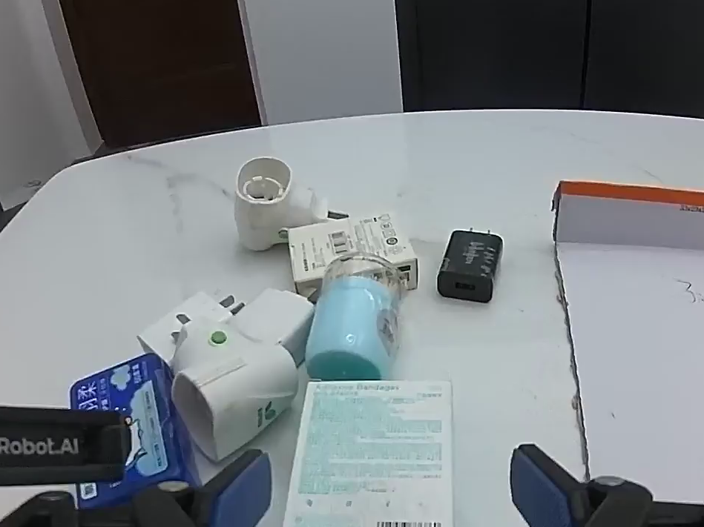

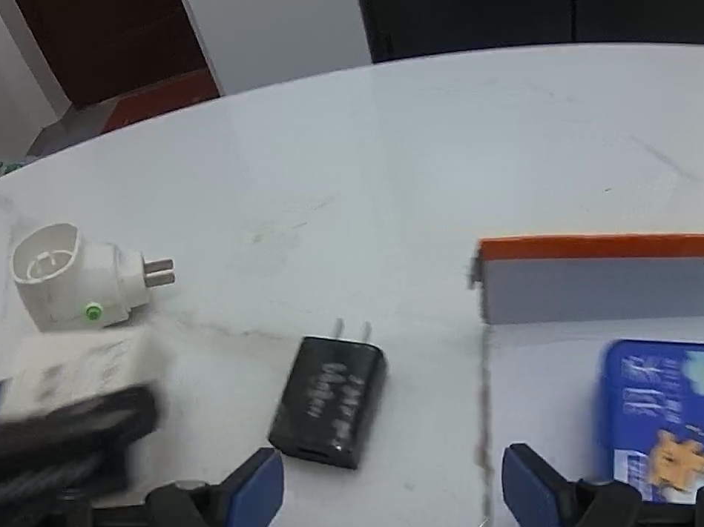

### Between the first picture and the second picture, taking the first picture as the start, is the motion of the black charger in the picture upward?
no

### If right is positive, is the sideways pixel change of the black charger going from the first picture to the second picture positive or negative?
negative

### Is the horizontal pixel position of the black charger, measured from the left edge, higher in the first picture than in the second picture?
yes

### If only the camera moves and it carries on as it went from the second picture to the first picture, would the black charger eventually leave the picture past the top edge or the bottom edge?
the top edge

